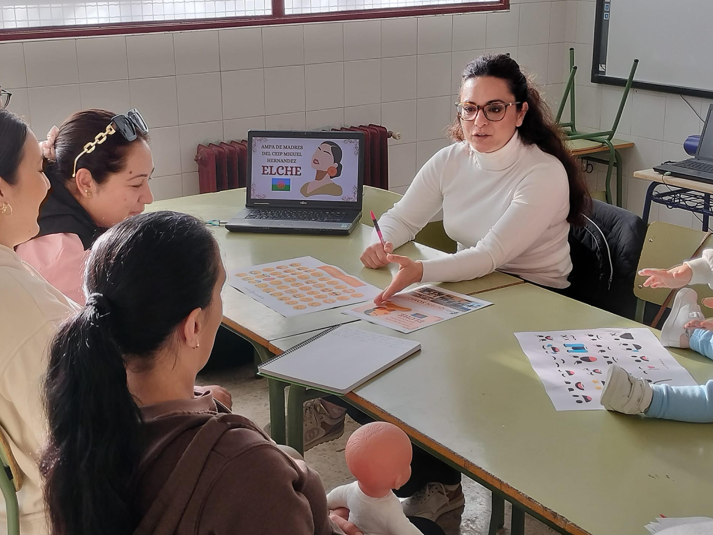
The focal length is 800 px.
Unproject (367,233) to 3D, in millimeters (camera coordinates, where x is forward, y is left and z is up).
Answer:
(2748, -37, 116)

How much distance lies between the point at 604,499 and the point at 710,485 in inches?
7.4

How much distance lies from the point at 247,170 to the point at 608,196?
2.93m

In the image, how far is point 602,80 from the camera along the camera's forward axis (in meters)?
5.28

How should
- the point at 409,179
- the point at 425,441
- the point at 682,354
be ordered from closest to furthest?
1. the point at 425,441
2. the point at 682,354
3. the point at 409,179

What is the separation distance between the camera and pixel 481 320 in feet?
6.60

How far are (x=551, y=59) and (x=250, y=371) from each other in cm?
328

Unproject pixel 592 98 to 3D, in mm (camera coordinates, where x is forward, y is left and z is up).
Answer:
(5425, -1598, 1149)

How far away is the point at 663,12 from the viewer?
482 cm

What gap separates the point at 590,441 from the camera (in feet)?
4.74

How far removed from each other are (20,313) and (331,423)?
52.6 inches

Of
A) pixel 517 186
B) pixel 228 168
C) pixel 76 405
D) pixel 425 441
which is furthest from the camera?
pixel 228 168

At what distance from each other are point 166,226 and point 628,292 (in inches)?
69.4

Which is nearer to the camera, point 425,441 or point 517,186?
point 425,441

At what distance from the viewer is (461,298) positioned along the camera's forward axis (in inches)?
85.7

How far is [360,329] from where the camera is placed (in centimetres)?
196

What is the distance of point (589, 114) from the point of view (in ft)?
18.0

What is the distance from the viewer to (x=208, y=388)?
163cm

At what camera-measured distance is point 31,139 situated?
1533 millimetres

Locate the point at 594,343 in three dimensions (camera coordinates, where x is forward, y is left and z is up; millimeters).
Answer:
(1843, -547, -174)

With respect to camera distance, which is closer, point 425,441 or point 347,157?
point 425,441

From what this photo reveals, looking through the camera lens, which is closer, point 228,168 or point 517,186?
point 517,186

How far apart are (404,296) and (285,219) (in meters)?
0.79
